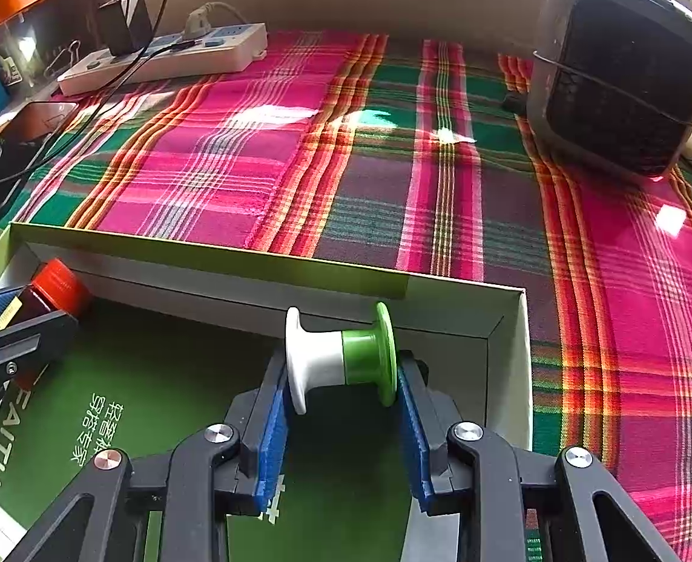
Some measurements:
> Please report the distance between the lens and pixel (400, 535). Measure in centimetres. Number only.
9.8
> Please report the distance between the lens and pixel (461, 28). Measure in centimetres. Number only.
32.1
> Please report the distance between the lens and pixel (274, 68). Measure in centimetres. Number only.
28.1
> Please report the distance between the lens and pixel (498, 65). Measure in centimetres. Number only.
29.2
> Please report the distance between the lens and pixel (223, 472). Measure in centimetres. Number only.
6.9
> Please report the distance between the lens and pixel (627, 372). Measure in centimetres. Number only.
12.6
